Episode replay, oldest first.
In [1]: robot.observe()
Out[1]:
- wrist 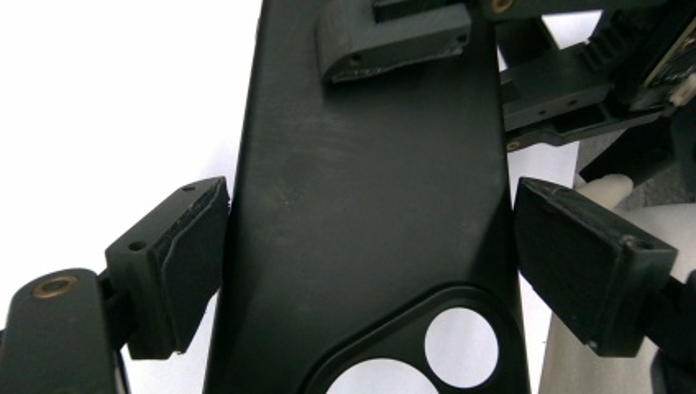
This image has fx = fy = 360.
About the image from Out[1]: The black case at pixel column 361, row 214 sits 9 cm from the camera.
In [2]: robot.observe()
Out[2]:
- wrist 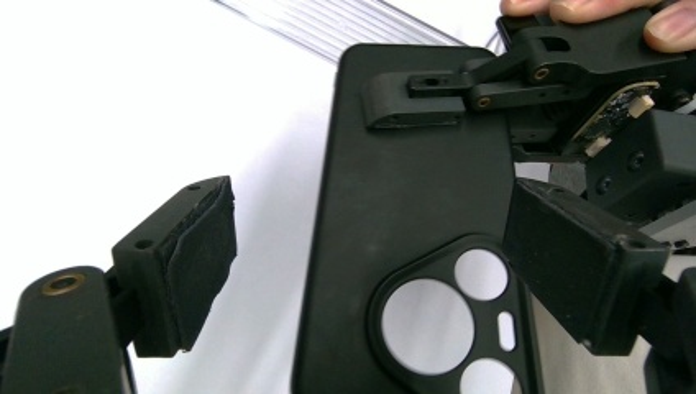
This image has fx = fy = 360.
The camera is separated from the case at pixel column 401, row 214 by 14 cm.
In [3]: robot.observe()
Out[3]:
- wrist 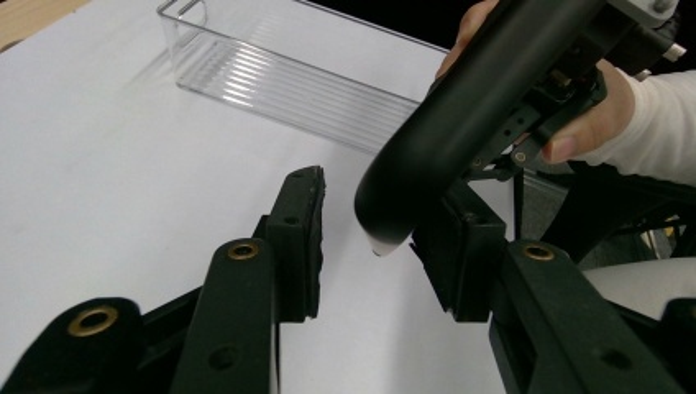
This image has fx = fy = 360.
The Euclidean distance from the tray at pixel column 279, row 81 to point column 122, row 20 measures 19 cm.
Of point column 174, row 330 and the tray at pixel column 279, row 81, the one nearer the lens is point column 174, row 330.
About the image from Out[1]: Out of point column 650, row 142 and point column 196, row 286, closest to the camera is point column 196, row 286.
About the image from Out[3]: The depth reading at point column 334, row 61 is 43 cm.
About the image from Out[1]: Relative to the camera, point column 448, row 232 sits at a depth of 9 cm.
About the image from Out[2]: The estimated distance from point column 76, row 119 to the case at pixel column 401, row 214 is 23 cm.
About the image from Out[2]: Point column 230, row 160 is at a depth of 25 cm.
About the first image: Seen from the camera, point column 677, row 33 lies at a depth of 9 cm.
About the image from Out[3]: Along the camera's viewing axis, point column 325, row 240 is 28 cm out.
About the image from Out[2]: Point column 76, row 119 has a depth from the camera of 23 cm.
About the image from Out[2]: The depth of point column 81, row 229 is 21 cm.
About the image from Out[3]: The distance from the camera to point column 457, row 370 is 25 cm.
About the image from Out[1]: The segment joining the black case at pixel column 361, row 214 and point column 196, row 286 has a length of 4 cm.
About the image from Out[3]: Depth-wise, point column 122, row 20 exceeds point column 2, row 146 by 12 cm.
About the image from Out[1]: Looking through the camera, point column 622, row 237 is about 6 cm away.
